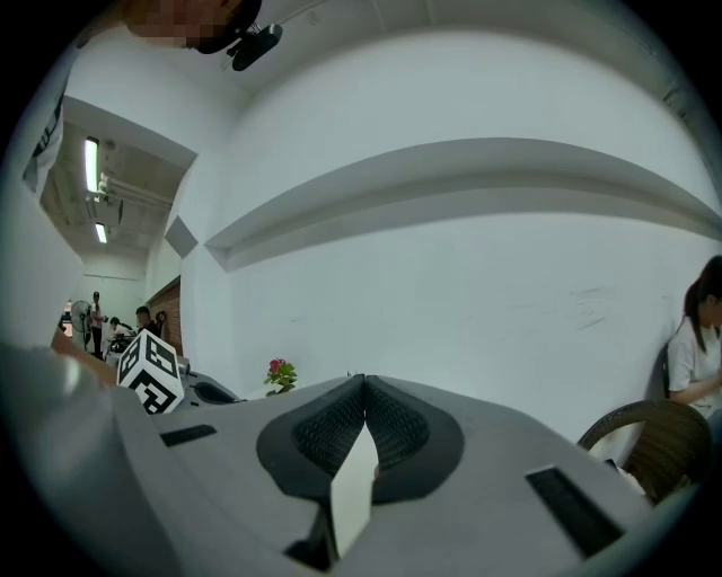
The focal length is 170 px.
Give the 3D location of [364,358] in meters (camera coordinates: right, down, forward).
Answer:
(0.005, 0.232, 0.554)

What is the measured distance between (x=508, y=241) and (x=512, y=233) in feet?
0.108

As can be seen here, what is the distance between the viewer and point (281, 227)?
2.429ft

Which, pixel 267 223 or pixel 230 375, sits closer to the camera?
pixel 267 223

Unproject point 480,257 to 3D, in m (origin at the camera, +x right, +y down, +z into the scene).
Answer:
(0.349, -0.099, 0.450)

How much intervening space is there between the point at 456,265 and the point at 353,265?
0.335m

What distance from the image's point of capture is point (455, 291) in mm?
471

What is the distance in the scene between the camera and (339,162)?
1.469ft

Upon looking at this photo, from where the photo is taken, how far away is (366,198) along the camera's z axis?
1.951 ft

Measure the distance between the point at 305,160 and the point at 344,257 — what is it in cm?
38.5

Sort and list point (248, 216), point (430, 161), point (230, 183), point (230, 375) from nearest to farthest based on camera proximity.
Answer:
point (430, 161) → point (248, 216) → point (230, 183) → point (230, 375)

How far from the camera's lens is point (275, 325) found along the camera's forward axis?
0.707 metres

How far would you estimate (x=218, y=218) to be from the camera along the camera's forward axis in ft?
2.332

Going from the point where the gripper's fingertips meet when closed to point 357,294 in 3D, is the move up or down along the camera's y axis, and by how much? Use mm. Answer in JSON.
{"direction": "up", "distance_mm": 38}

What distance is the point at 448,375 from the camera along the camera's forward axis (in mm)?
458

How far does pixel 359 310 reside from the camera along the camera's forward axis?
1.875 ft

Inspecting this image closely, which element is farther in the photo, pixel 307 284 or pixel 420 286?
pixel 307 284

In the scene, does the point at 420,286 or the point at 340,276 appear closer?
the point at 420,286

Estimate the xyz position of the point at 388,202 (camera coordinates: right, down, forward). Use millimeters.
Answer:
(89, -314, 563)

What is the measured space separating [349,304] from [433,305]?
27.8cm

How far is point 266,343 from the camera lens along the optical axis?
72.5 centimetres

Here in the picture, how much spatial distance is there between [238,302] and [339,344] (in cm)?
67.0

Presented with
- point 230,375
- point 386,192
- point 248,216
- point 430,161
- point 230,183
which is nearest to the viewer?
point 430,161

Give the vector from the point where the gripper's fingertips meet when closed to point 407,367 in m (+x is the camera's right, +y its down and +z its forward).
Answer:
(0.147, 0.192, 0.396)

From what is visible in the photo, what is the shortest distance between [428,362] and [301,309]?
501 millimetres

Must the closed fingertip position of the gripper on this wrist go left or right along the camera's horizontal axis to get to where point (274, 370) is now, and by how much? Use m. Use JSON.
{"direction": "left", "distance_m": 0.320}

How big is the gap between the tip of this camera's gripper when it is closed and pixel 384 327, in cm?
44.3
